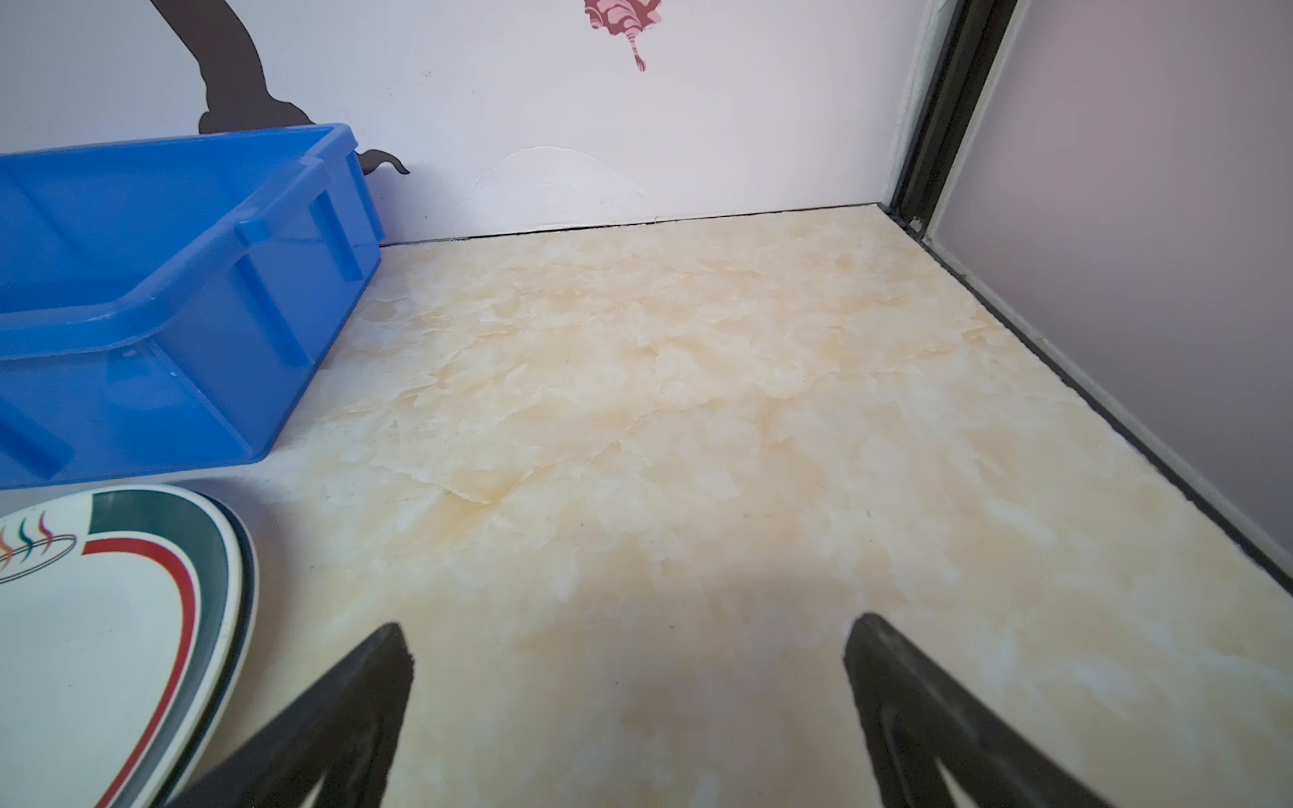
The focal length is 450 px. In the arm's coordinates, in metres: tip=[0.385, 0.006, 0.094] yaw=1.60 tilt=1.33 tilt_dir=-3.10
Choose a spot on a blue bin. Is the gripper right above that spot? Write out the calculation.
Blue bin: at (190, 256)
Spot straight below the gripper: (639, 754)
Error right in the picture ≈ -0.191 m
Error up in the picture ≈ 0.150 m
Picture right, in the arm's axes = (cos(yaw), sin(yaw)) = (cos(1.60), sin(1.60)) = (-0.029, 1.000)
Picture up, in the arm's axes = (-sin(yaw), cos(yaw)) = (-1.000, -0.029)
Move = error right × picture right + error up × picture up = -0.191 × (-0.029, 1.000) + 0.150 × (-1.000, -0.029) = (-0.144, -0.195) m
New position = tip + move = (0.385, 0.006) + (-0.144, -0.195) = (0.241, -0.189) m
Distance to move = √((-0.144)² + (-0.195)²) = 0.242 m
Lined up (within 0.02 m)? 0.242 ≥ 0.02, so no
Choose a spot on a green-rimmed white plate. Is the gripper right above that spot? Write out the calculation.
Green-rimmed white plate: at (128, 565)
Spot straight below the gripper: (639, 754)
Error right in the picture ≈ -0.219 m
Error up in the picture ≈ 0.064 m
Picture right, in the arm's axes = (cos(yaw), sin(yaw)) = (cos(1.60), sin(1.60)) = (-0.029, 1.000)
Picture up, in the arm's axes = (-sin(yaw), cos(yaw)) = (-1.000, -0.029)
Move = error right × picture right + error up × picture up = -0.219 × (-0.029, 1.000) + 0.064 × (-1.000, -0.029) = (-0.058, -0.221) m
New position = tip + move = (0.385, 0.006) + (-0.058, -0.221) = (0.327, -0.215) m
Distance to move = √((-0.058)² + (-0.221)²) = 0.228 m
Lined up (within 0.02 m)? 0.228 ≥ 0.02, so no
